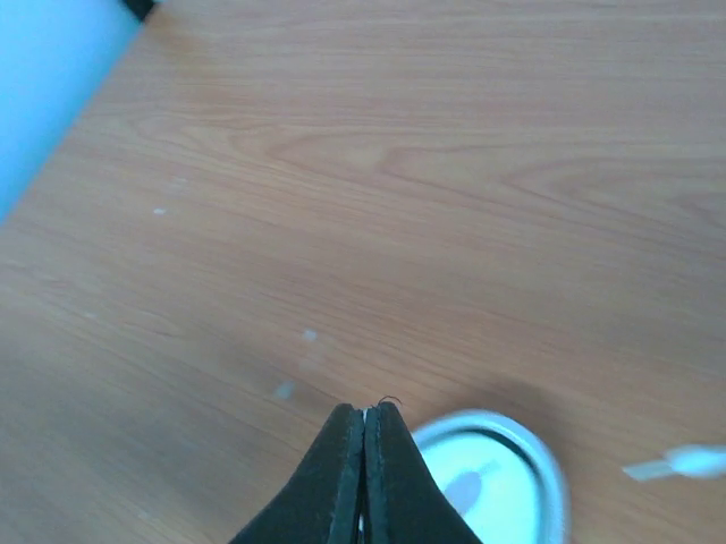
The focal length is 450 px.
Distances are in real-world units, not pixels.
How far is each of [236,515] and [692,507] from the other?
233mm

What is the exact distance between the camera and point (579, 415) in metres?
0.22

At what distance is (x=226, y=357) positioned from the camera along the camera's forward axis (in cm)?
30.9

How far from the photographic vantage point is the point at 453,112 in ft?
1.07

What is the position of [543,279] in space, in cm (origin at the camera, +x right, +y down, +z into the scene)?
(10.4, 0.5, 25.5)

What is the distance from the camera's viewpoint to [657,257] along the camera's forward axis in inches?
9.37

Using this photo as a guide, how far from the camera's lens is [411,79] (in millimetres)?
356

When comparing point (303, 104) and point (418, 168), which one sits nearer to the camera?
point (418, 168)

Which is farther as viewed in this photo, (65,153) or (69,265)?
(65,153)

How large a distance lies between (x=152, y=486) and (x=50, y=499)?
9.0 centimetres

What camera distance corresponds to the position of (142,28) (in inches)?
21.93

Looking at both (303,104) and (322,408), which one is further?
(303,104)

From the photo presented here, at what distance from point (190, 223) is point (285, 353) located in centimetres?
15.9

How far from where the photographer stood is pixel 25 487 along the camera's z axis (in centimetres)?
32.3

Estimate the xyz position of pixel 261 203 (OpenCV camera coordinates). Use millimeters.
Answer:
(-82, -55, 357)

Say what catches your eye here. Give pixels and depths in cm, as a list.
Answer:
- toe cap (499, 482): 18.6 cm

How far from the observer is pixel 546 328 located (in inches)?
9.59

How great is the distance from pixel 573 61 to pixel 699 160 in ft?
0.36
